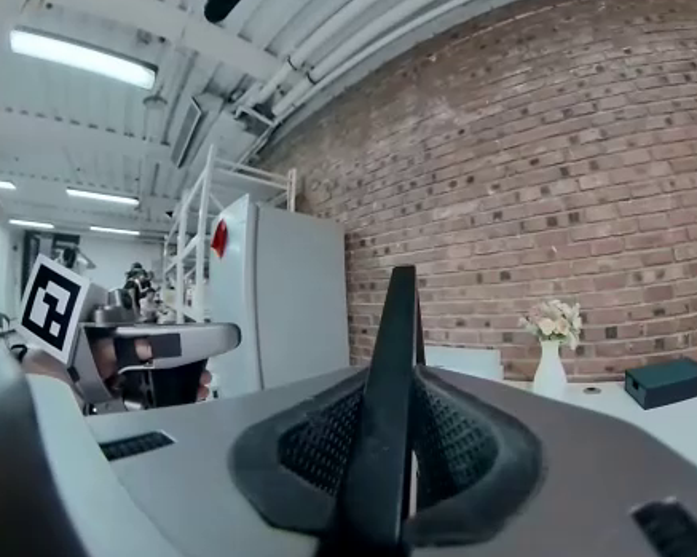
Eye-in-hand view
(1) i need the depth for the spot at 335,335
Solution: 1272 millimetres.
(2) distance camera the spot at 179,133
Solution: 2081 millimetres.
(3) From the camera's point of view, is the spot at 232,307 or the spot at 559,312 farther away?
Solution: The spot at 232,307.
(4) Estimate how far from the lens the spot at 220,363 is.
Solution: 1200 millimetres.
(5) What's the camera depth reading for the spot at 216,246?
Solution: 1117 millimetres.
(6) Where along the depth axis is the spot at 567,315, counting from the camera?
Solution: 518 millimetres.
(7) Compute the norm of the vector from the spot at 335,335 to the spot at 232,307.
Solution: 520 millimetres.
